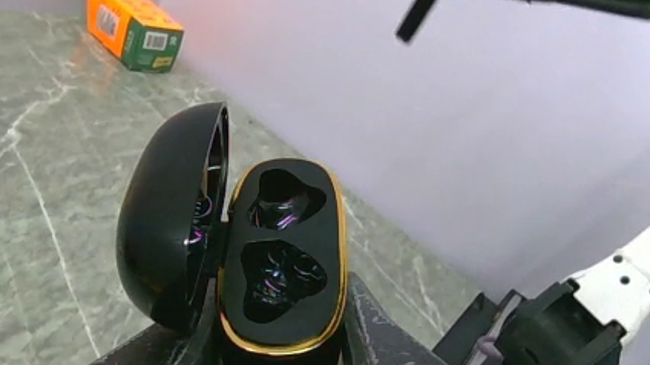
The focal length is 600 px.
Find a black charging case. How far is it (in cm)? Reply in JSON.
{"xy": [278, 256], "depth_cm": 11.5}
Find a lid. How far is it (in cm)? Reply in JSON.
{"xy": [169, 230], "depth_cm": 9.3}
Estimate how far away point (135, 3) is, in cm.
83.9
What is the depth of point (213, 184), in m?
0.116
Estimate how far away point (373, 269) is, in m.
0.688
